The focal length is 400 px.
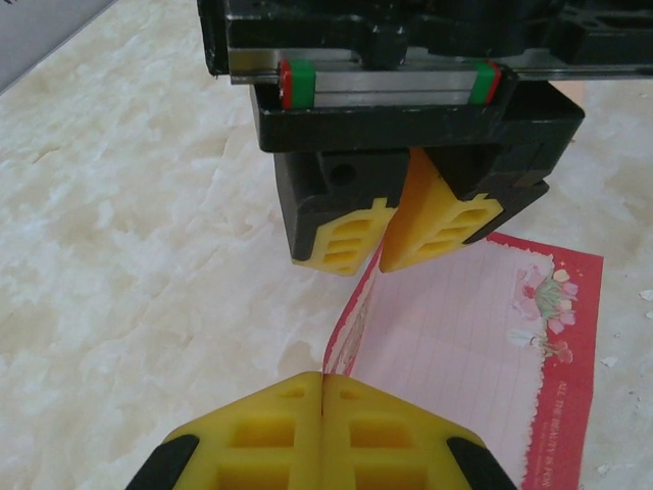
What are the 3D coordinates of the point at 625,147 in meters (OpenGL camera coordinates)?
(0.207, 0.068, -0.268)

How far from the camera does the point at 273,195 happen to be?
0.301m

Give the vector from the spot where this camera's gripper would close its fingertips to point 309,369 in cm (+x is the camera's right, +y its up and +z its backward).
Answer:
(-0.7, -3.9, -15.2)

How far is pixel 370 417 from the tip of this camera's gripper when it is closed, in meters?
0.024

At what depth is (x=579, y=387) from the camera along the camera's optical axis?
21.6 centimetres

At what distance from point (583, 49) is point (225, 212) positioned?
26.0cm

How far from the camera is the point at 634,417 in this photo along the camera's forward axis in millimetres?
207

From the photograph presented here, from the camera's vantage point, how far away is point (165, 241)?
0.302 metres

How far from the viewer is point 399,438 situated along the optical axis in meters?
0.072

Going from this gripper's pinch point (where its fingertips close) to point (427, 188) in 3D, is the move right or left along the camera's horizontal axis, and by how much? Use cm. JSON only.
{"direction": "right", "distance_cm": 3.0}

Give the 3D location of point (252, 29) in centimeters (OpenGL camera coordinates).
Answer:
(-1.1, 3.5, -6.3)

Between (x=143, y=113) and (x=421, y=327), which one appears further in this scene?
(x=143, y=113)

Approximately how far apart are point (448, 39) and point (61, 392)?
1.013 feet

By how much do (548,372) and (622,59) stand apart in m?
0.193

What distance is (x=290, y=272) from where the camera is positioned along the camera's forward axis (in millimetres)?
274

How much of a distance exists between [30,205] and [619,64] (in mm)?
405

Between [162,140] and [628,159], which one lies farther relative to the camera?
[162,140]

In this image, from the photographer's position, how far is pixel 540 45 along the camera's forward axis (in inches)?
2.97

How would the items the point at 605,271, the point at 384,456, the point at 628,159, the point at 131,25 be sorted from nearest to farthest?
the point at 384,456, the point at 605,271, the point at 628,159, the point at 131,25

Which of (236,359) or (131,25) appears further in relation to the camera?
(131,25)

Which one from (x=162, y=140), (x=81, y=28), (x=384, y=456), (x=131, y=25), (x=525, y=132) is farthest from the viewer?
(x=81, y=28)

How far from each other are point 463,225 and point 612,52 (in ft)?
0.181

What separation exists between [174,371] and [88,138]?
238 millimetres

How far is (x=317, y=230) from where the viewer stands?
0.341 feet

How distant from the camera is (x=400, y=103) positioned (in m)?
0.073

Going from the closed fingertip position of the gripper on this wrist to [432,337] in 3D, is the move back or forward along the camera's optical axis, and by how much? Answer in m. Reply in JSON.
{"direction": "forward", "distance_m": 0.146}

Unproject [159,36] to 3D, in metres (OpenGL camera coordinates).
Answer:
(-0.163, 0.216, -0.405)
